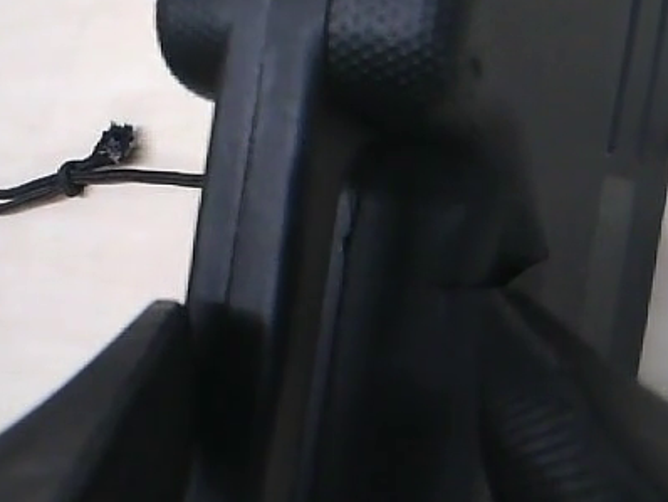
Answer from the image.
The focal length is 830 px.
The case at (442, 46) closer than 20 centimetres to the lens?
Yes.
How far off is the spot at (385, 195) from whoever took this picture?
The camera is 12.8 centimetres from the spot at (385, 195).
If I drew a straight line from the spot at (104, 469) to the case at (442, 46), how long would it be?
About 6.6 centimetres.
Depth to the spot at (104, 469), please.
Estimated at 7.9 centimetres.
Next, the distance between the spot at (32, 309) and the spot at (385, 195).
Straight line: 42.8 centimetres.
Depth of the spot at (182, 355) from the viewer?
About 11.0 centimetres.
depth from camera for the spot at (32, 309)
I'd say 50.8 centimetres.
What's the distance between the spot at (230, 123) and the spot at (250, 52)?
It comes to 1.1 centimetres.
